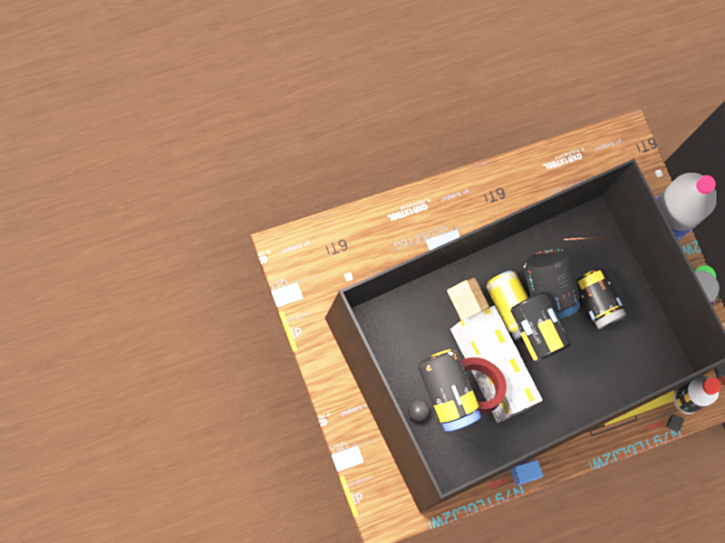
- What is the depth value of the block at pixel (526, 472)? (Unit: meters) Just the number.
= 3.33
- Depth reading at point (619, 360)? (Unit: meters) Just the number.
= 3.44
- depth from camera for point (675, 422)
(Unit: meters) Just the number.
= 3.41
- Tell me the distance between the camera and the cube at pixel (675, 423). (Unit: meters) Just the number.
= 3.41
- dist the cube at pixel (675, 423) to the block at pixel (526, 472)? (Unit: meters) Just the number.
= 0.31
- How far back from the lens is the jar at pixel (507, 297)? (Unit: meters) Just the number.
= 3.38
